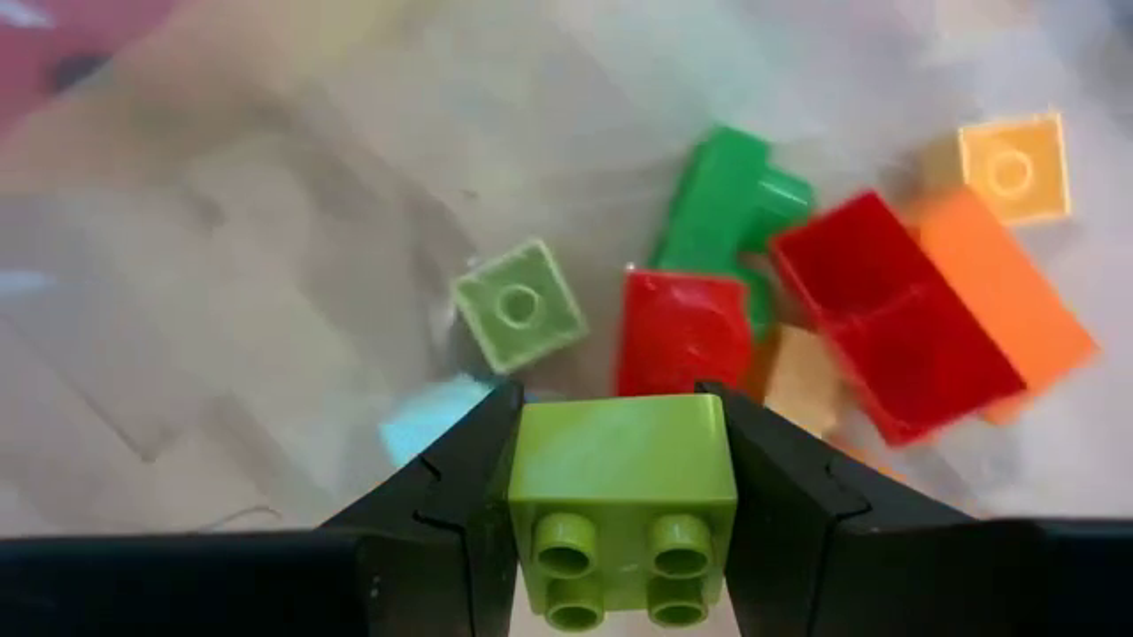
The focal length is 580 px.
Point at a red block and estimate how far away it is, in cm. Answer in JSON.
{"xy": [923, 361], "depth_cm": 15.2}
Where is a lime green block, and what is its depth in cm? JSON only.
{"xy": [624, 483], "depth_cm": 7.9}
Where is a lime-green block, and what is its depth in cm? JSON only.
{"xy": [517, 303], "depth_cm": 18.1}
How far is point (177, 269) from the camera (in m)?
0.21
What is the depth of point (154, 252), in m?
0.21
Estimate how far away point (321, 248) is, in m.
0.20
